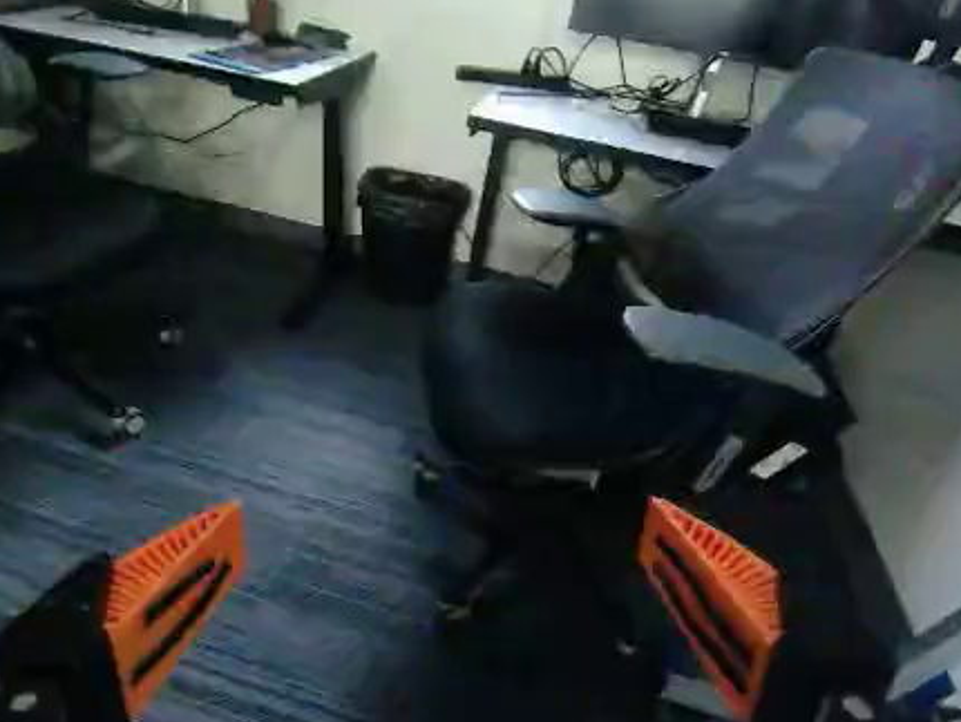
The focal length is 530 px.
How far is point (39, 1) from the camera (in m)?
1.58
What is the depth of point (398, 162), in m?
1.88
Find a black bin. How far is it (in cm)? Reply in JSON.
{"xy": [414, 213], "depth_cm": 172.1}
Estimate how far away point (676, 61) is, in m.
1.48
